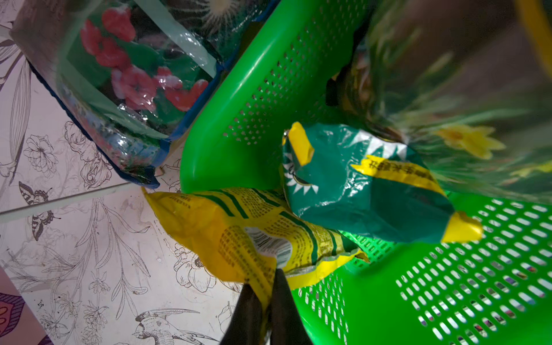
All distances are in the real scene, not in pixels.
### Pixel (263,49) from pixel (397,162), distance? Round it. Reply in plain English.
Straight line: 11 cm.

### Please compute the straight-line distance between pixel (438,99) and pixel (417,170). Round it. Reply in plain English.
Somewhere around 5 cm.

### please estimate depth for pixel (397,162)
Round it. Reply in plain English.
It's 10 cm away.

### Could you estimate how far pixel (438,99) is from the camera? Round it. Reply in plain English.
Somewhere near 6 cm.

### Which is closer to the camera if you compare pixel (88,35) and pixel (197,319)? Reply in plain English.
Pixel (88,35) is nearer the lens.

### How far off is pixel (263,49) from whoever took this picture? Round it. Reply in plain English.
Depth: 13 cm.

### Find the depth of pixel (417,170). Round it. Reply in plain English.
10 cm.

